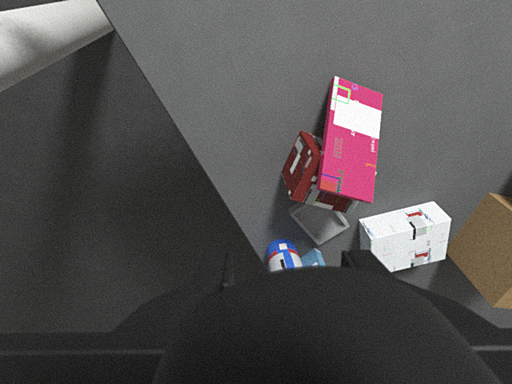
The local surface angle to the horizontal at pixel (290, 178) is 90°.
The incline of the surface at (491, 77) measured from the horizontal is 0°.
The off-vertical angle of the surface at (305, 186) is 90°.
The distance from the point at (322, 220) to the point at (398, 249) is 10 centimetres.
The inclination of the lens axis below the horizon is 56°.
